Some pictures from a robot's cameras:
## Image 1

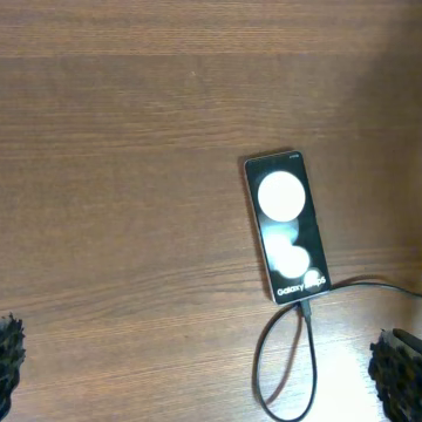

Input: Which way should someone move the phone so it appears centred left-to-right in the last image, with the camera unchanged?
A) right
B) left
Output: B
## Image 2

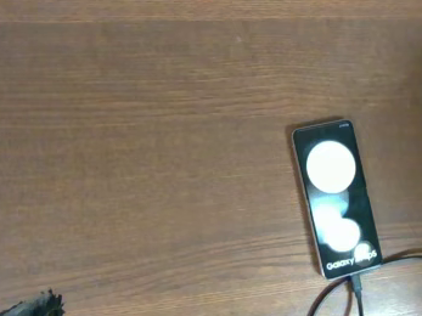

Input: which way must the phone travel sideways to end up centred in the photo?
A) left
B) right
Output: A
